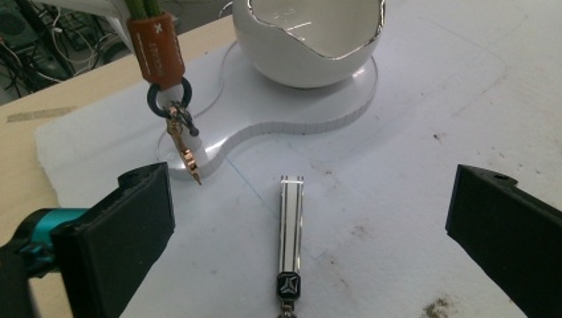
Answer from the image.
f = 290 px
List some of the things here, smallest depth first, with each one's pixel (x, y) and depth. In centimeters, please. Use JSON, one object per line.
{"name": "brown leather keychain", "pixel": [154, 40], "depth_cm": 14.6}
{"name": "white ceramic bowl", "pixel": [304, 44], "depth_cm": 21.7}
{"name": "silver metal keychain", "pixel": [292, 192], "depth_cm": 22.1}

